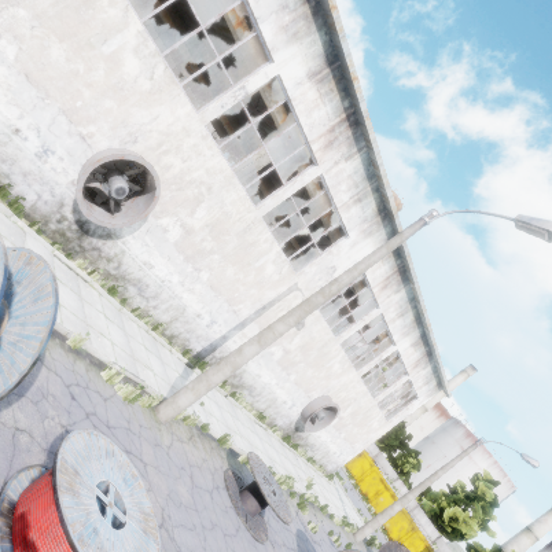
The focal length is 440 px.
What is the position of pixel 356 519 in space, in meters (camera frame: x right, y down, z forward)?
(5.06, 15.60, 31.66)

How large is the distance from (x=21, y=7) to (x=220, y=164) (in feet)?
20.9

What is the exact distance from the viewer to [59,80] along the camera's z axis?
9420mm

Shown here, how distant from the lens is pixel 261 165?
17.2m

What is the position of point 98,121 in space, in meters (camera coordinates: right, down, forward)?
(-4.53, -3.94, 10.42)

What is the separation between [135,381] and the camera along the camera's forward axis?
11.4 m

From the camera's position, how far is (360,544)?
1069 inches

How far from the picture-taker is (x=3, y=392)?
483 cm

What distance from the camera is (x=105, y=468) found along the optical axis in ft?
20.7

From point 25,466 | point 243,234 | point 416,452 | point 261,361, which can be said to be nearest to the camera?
point 25,466

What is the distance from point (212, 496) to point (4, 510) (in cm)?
695

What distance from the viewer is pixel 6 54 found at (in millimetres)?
8610

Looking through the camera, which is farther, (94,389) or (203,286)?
(203,286)

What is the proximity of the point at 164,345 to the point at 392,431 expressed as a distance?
4536 centimetres

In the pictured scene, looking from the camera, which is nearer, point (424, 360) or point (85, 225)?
point (85, 225)

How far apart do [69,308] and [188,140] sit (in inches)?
215

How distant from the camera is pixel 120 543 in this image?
18.8ft

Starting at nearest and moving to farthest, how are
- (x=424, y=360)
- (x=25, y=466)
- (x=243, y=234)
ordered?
(x=25, y=466) → (x=243, y=234) → (x=424, y=360)

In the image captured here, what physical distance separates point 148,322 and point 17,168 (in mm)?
6552

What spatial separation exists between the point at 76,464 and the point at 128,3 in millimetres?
9389

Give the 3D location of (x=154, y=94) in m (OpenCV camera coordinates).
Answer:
(-3.16, -4.74, 10.66)

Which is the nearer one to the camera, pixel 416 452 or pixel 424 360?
pixel 424 360

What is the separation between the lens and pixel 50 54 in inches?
354
